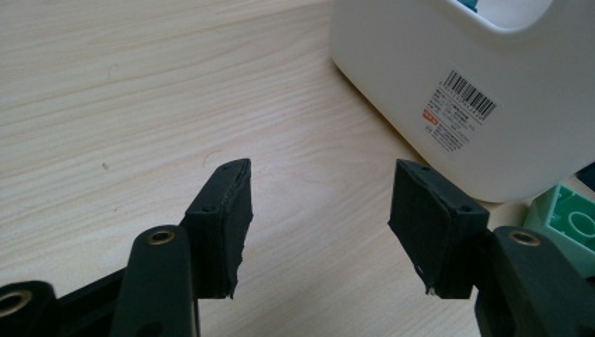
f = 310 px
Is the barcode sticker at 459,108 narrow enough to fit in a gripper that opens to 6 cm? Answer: yes
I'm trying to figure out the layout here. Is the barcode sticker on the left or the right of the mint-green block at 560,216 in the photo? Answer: left
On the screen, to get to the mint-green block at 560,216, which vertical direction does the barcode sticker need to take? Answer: down
